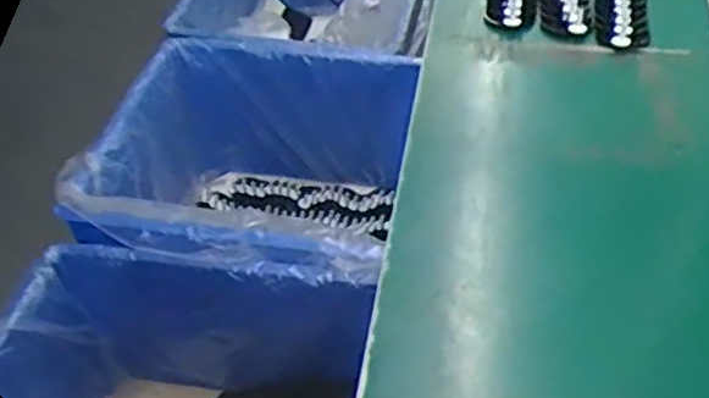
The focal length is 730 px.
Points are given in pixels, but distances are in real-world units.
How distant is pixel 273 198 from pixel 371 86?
0.26 m

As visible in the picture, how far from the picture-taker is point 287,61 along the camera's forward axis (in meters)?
1.07

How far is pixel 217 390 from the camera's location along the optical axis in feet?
3.34

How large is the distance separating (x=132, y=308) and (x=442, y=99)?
0.47m

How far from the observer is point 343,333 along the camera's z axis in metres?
0.90

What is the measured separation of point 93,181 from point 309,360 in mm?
365

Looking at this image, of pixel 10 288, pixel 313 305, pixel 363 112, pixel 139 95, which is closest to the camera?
pixel 10 288

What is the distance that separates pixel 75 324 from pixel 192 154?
392mm

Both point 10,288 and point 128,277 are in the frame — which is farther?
point 128,277

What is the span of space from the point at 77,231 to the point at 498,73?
0.54 m

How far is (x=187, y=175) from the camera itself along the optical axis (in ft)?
3.93

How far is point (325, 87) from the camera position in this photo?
1.13 metres

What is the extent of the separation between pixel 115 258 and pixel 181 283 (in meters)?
0.08

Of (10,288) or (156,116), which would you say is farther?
(156,116)

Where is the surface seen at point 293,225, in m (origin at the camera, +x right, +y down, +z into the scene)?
(-0.072, 0.031, 0.856)

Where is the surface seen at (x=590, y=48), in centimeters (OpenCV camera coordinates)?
(27.5, -17.6, 84.8)

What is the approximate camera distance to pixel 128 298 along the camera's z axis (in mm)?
909

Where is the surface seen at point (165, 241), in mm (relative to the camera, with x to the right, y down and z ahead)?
(-220, 49, 845)

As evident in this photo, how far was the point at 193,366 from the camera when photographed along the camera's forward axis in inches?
39.13

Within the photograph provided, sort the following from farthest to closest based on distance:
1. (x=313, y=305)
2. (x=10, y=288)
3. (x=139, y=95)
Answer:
(x=139, y=95) → (x=313, y=305) → (x=10, y=288)

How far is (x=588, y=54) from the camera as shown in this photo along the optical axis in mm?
842

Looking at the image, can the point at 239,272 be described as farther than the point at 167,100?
No

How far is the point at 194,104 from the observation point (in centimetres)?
112.4
